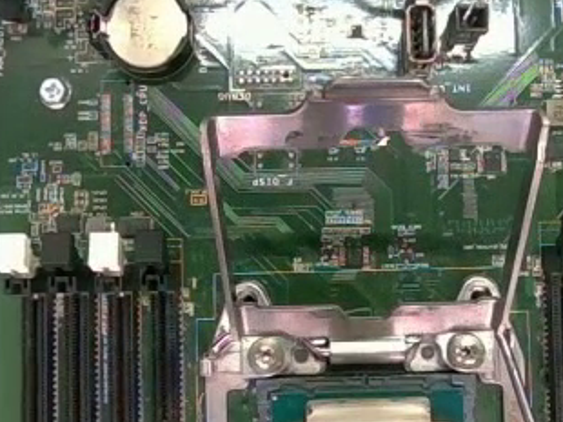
If I'm looking through this camera, how far away is the coin battery, in cm?
approximately 17.5 centimeters

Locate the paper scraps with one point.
not visible

